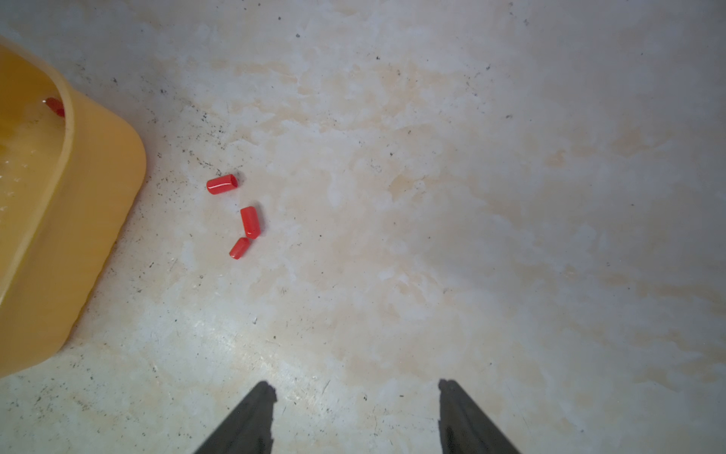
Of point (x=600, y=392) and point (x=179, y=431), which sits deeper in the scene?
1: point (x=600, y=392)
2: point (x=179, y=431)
2: point (x=179, y=431)
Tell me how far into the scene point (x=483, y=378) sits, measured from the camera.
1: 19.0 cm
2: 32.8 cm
1: 19.0 cm
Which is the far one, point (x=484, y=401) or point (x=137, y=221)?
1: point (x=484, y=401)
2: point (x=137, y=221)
2: point (x=137, y=221)
